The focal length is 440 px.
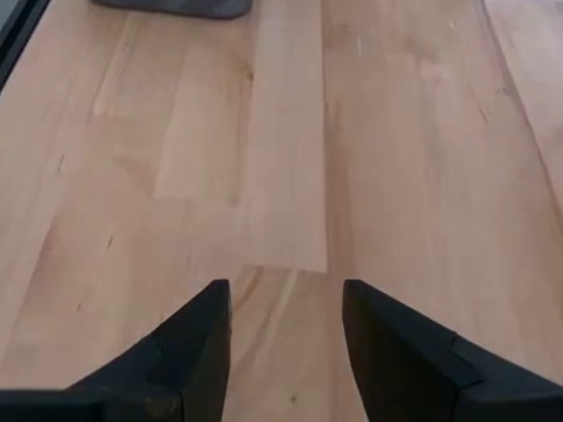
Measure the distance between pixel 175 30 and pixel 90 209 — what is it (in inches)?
6.22

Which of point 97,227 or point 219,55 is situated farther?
point 219,55

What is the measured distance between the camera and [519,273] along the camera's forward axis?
238 mm

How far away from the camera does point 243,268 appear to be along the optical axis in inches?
8.57

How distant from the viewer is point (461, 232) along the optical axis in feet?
0.81

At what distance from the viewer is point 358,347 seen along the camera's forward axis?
96 millimetres

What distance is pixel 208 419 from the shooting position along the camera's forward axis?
0.07 m

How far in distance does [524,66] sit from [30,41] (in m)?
0.35

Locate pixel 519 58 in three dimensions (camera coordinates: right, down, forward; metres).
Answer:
(0.179, -0.115, 0.347)

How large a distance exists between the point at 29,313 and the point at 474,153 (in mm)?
263

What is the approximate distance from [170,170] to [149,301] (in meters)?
0.08

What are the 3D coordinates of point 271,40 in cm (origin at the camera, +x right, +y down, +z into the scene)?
(-0.8, -12.3, 32.1)

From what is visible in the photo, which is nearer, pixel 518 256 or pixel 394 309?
pixel 394 309

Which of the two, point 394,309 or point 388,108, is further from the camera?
point 388,108

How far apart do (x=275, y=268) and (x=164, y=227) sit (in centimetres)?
6.0

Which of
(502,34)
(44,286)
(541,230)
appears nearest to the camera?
(44,286)

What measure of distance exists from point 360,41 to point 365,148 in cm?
10.5

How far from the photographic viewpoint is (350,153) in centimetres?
26.9

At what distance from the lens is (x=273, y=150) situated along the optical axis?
0.862ft

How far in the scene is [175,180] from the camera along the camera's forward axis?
24.1 cm

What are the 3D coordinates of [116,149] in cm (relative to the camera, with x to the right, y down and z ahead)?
(-9.4, -3.5, 24.8)

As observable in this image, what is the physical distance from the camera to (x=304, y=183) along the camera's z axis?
0.827ft

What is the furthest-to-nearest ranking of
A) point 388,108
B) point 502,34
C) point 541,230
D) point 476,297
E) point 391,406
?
point 502,34 > point 388,108 > point 541,230 > point 476,297 > point 391,406
